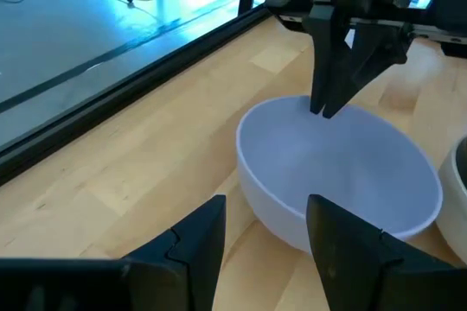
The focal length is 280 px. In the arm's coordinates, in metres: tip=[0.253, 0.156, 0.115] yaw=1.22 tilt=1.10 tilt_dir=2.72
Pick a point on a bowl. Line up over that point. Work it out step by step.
Bowl: at (342, 158)
Going straight down, the gripper lands at: (232, 303)
Error right in the picture ≈ 0.100 m
Error up in the picture ≈ 0.124 m
Picture right, in the arm's axes = (cos(yaw), sin(yaw)) = (cos(1.22), sin(1.22)) = (0.344, 0.939)
Picture up, in the arm's axes = (-sin(yaw), cos(yaw)) = (-0.939, 0.344)
Move = error right × picture right + error up × picture up = 0.100 × (0.344, 0.939) + 0.124 × (-0.939, 0.344) = (-0.082, 0.137) m
Target = tip + move = (0.253, 0.156) + (-0.082, 0.137) = (0.171, 0.293) m
Distance to move = √((-0.082)² + 0.137²) = 0.160 m
Lined up already (within 0.02 m)? 0.160 ≥ 0.02, so no
